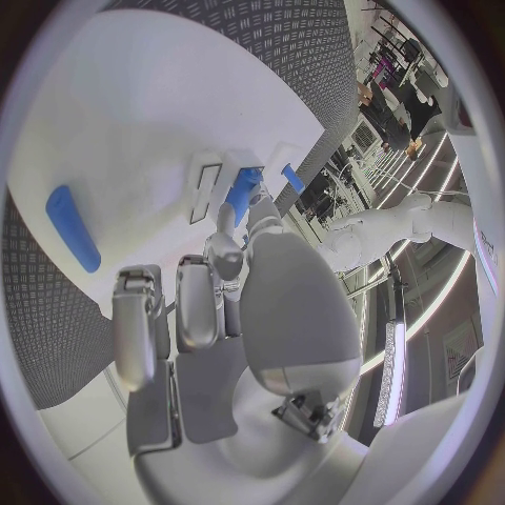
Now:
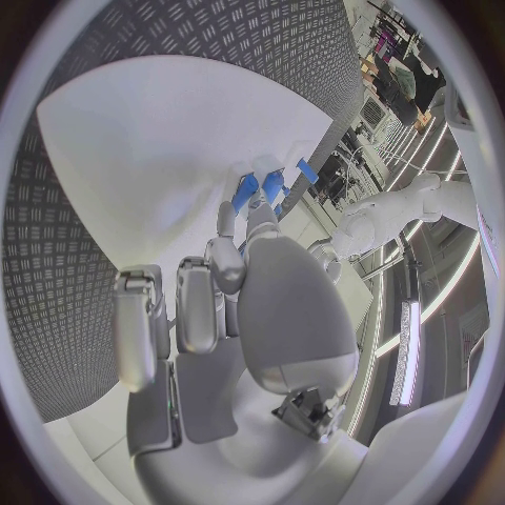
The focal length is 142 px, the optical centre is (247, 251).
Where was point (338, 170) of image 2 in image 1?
[326, 189]
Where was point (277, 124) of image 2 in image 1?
[258, 114]
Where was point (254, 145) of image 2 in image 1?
[228, 133]
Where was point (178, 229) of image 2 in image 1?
[131, 224]
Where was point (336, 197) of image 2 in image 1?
[323, 215]
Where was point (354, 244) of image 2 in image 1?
[338, 261]
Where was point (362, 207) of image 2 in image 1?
[349, 223]
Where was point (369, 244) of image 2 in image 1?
[355, 261]
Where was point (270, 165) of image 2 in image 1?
[248, 161]
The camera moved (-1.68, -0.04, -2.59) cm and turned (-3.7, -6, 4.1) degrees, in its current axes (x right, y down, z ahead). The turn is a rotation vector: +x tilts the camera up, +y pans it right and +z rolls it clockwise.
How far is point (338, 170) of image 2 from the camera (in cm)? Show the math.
In image 1: (326, 189)
Lens distortion: too large to triangulate
Depth: about 135.4 cm
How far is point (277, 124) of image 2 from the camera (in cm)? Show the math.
In image 1: (258, 114)
Lens distortion: too large to triangulate
Depth: about 11.9 cm
